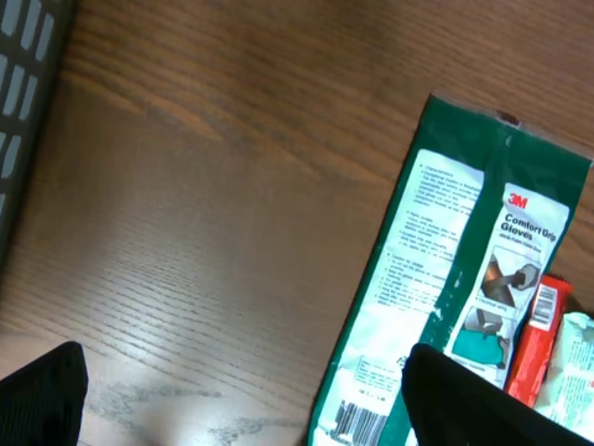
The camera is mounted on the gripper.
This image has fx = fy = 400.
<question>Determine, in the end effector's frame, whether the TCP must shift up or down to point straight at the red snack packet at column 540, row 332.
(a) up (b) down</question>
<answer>(b)</answer>
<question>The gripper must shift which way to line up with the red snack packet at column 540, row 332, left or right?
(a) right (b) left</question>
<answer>(a)</answer>
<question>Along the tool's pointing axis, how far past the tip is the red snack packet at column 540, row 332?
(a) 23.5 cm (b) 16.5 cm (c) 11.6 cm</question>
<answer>(b)</answer>
